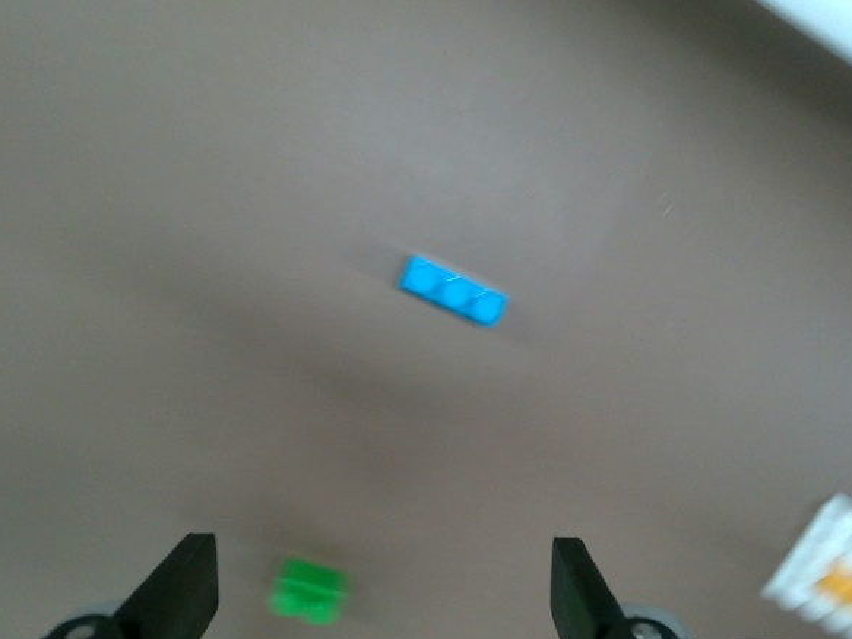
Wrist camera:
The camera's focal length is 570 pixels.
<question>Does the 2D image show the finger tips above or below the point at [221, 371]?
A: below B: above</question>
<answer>A</answer>
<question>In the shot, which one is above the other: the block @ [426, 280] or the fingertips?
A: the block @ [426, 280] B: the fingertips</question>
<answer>A</answer>
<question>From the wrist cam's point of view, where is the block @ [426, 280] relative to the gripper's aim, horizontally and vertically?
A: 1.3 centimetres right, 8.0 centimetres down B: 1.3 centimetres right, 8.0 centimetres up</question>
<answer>B</answer>
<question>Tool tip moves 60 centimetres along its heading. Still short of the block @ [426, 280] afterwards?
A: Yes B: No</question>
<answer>B</answer>
